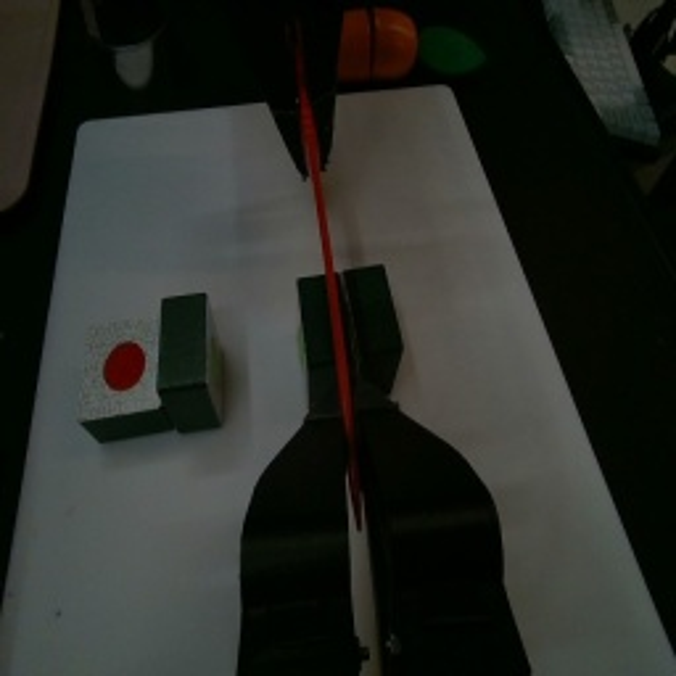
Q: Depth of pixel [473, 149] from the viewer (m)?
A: 0.304 meters
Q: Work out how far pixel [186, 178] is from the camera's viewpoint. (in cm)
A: 27.7 centimeters
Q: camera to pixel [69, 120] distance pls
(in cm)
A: 29.6 centimeters
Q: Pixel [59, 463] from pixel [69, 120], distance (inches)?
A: 8.0 inches
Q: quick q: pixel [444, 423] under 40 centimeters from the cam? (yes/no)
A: Yes
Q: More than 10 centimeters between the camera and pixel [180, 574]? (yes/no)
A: Yes
